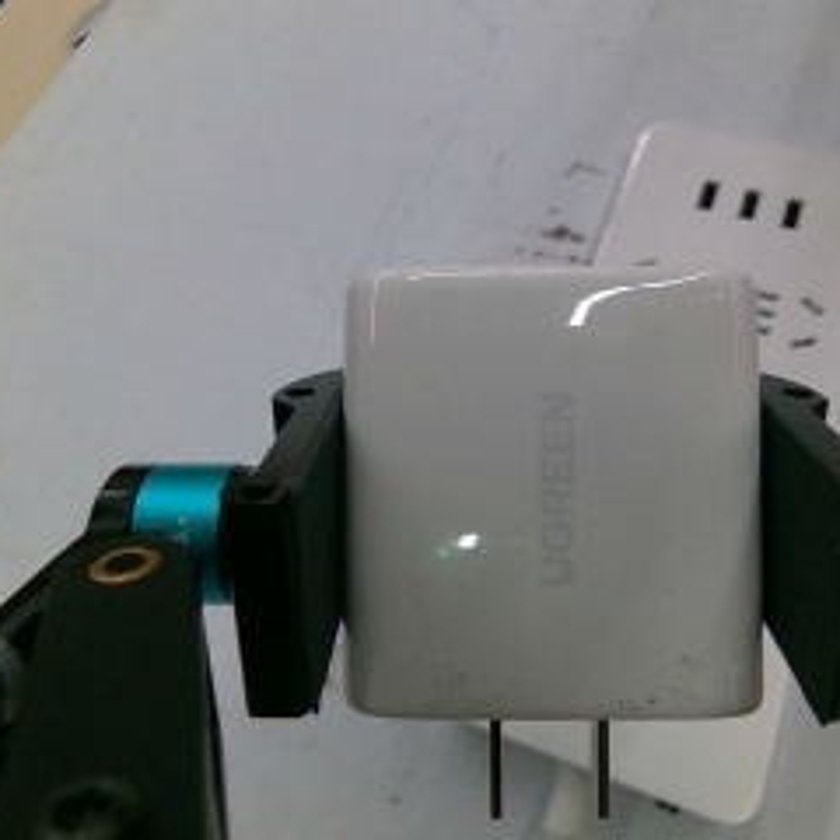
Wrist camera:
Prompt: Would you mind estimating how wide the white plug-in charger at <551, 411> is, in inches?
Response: about 1.7 inches

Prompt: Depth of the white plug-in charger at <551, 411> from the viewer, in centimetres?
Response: about 7.7 centimetres

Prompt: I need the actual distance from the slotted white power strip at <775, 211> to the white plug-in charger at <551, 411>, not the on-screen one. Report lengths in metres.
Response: about 0.212 metres

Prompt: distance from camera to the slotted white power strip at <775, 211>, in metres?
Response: about 0.254 metres

